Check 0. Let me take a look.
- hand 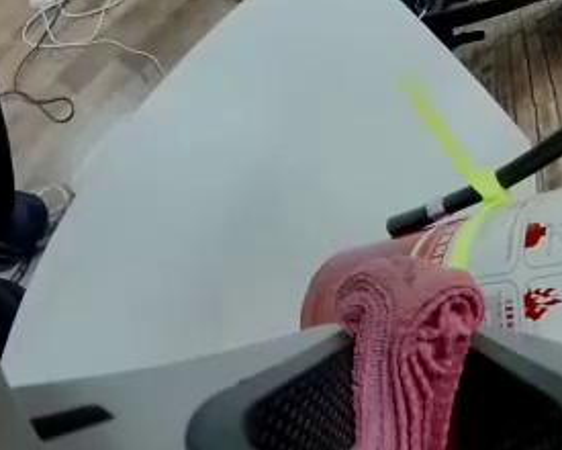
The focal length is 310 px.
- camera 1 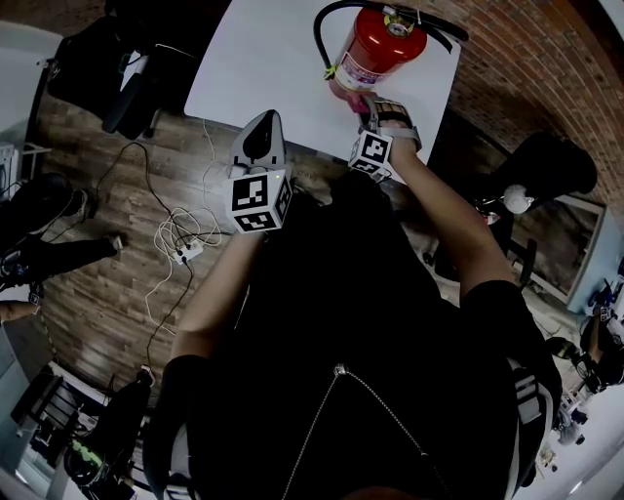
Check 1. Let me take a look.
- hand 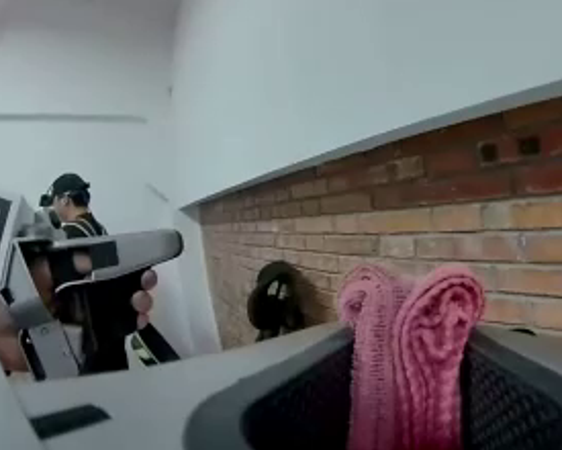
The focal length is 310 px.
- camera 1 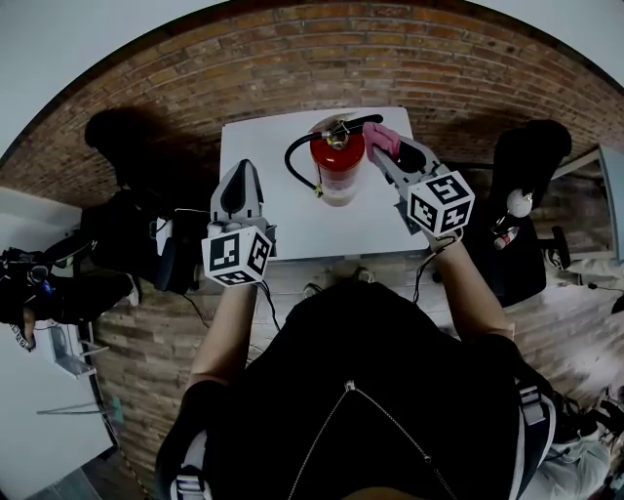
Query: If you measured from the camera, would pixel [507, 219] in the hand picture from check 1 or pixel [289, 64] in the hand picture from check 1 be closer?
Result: Pixel [507, 219] in the hand picture from check 1
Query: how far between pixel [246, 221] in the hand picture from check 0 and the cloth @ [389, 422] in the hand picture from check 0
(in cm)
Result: 18.4 cm
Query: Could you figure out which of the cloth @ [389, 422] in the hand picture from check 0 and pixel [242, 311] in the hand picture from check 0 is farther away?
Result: Pixel [242, 311] in the hand picture from check 0
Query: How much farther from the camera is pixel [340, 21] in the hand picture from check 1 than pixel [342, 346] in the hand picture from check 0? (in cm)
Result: 43.1 cm
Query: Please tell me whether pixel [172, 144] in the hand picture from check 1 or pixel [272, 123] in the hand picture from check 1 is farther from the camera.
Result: Pixel [172, 144] in the hand picture from check 1
